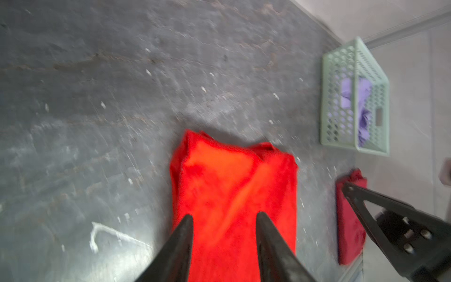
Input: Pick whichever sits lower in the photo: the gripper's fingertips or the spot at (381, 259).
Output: the spot at (381, 259)
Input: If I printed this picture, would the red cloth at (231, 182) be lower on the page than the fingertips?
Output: no
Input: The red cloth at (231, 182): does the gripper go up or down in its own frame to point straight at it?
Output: down
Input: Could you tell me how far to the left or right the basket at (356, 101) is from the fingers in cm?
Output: right by 30.0 cm
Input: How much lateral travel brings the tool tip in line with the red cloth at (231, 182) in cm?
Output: right by 1.0 cm
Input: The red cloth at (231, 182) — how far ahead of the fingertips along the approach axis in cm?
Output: 10.5 cm
